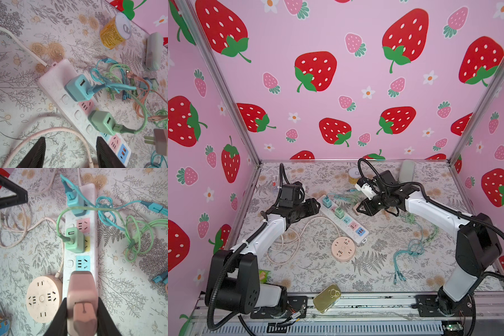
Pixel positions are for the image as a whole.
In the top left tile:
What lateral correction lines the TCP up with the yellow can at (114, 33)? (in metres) Compared with the fingertips, the yellow can at (114, 33) sits off to the side by 0.124 m to the right.
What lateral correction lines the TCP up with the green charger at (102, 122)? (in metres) Compared with the fingertips, the green charger at (102, 122) sits off to the side by 0.058 m to the right.
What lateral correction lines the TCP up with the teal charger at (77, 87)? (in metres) Compared with the fingertips, the teal charger at (77, 87) sits off to the side by 0.012 m to the right.
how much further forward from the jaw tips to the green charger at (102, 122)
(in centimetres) Along where the gripper points, the separation between its tips and the green charger at (102, 122) is 6.5 cm.
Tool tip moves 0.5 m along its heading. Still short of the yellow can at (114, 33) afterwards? no
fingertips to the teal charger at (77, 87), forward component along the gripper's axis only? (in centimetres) The approach-axis offset between the TCP and the teal charger at (77, 87) is 7.7 cm.
